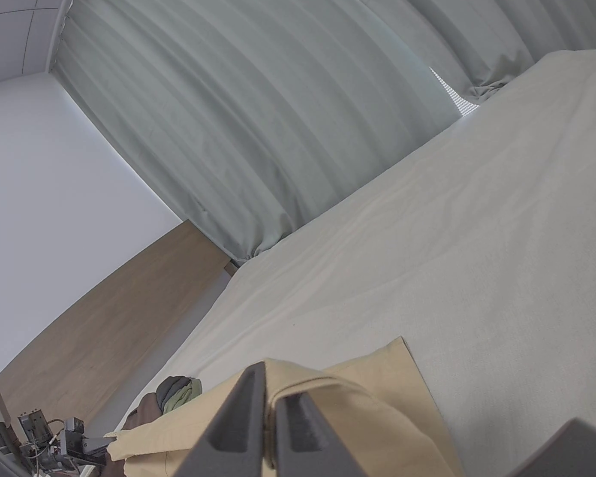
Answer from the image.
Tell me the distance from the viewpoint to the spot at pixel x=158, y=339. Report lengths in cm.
about 84.2 cm
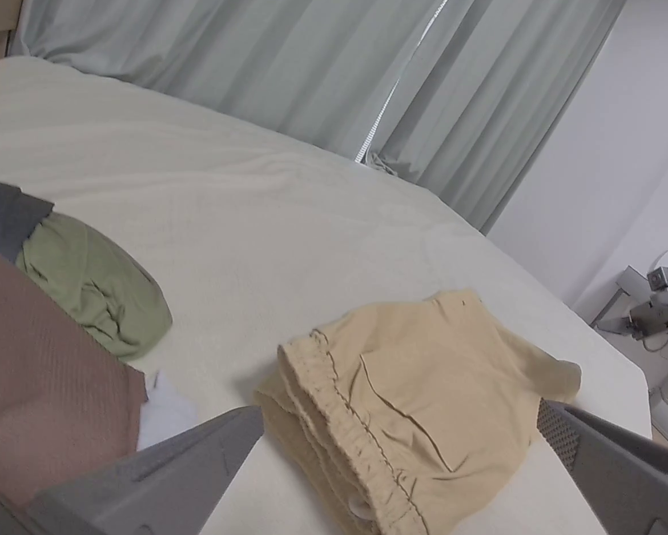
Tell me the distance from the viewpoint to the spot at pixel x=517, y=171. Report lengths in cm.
about 178.2 cm
